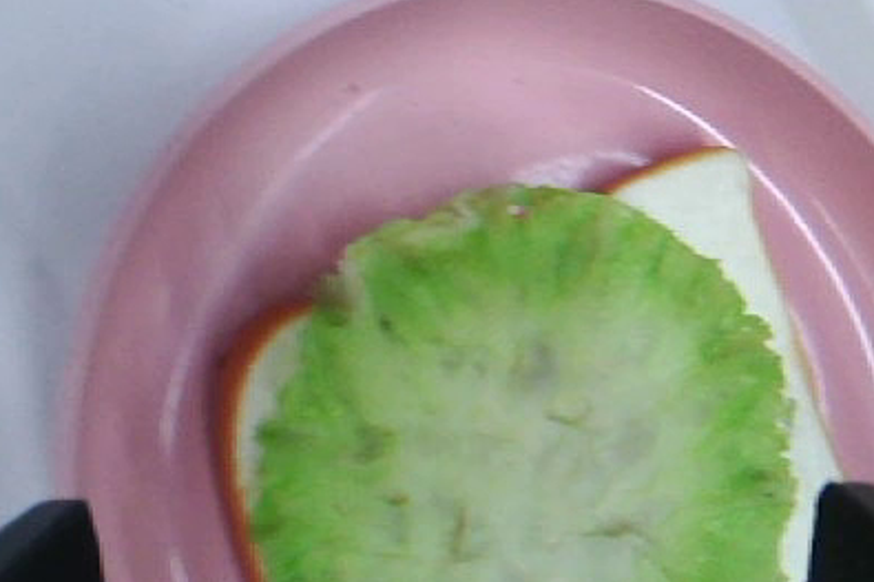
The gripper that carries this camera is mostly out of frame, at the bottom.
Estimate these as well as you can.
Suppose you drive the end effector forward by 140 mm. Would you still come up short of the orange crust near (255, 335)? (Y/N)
N
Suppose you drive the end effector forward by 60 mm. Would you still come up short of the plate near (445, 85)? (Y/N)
Y
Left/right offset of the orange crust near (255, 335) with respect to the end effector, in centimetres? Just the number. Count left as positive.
3.7
